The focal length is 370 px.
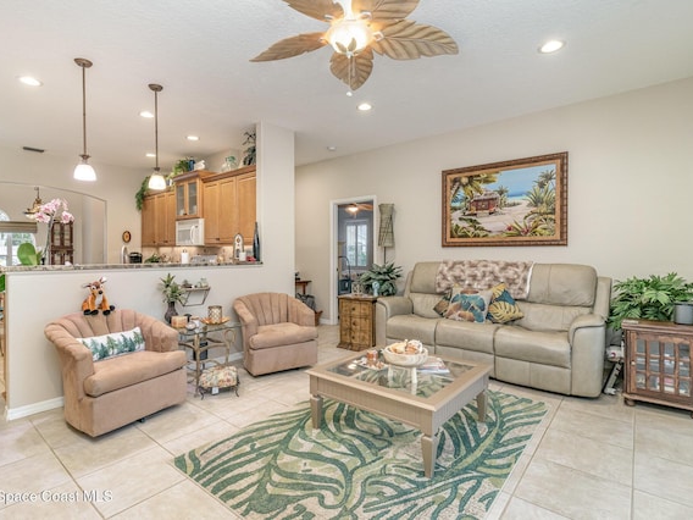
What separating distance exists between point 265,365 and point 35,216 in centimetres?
243

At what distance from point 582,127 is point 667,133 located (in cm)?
72

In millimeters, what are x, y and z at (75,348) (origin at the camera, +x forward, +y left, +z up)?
(2454, 1848, -601)

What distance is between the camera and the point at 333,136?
5.12 meters

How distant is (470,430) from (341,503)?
1.19 m

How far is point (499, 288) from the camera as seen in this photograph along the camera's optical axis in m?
4.09

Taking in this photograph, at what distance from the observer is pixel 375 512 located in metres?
1.81

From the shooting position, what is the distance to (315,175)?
6.56 meters

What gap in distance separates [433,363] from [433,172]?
10.3 feet

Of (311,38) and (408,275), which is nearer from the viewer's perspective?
(311,38)

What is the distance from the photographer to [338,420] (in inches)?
109

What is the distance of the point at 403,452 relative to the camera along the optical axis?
234 centimetres

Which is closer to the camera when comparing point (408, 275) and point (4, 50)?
point (4, 50)

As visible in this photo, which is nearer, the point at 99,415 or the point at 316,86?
the point at 99,415

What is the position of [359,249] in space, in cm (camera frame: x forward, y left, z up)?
(944, -32, 27)

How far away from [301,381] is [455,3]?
333 centimetres

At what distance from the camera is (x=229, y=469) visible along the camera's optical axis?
214 cm

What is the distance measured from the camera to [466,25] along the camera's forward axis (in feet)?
8.60

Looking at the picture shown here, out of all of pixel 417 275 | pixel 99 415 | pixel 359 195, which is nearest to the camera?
pixel 99 415

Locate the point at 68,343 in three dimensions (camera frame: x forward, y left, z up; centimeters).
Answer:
(251, 194, -58)

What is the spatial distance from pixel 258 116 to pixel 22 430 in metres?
3.65

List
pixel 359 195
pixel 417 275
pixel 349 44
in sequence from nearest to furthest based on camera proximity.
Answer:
pixel 349 44 < pixel 417 275 < pixel 359 195

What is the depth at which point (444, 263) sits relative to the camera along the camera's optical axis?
4672 mm
